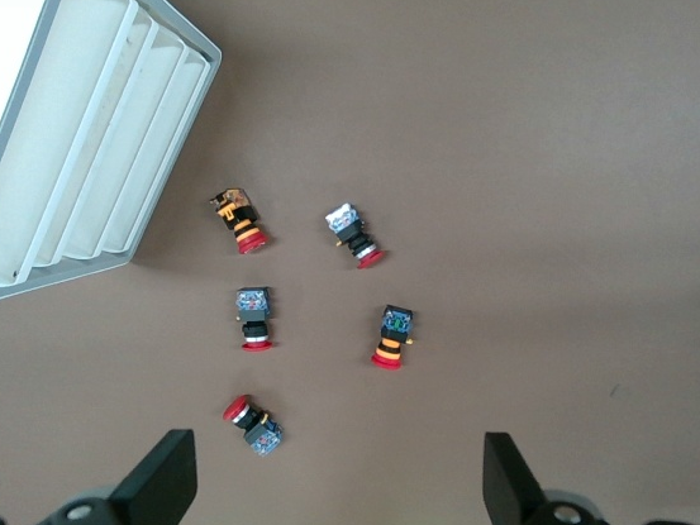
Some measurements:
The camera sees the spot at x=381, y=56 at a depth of 584 mm.
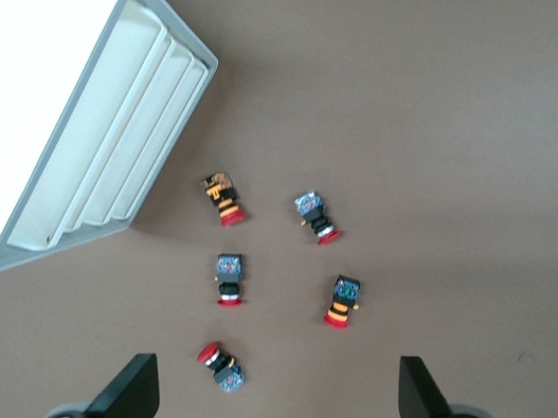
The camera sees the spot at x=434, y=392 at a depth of 120 mm.
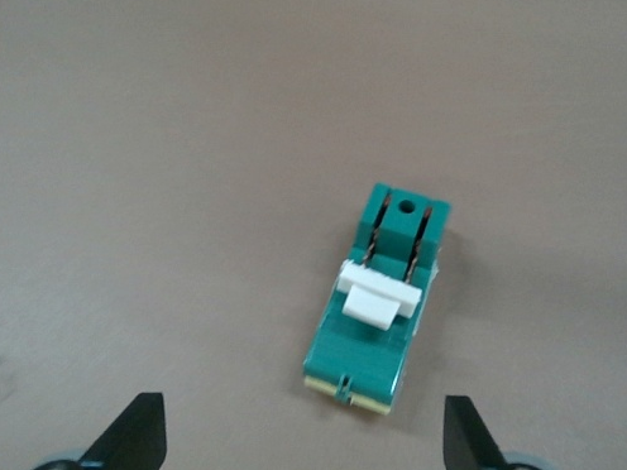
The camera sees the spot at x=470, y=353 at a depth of 250 mm.
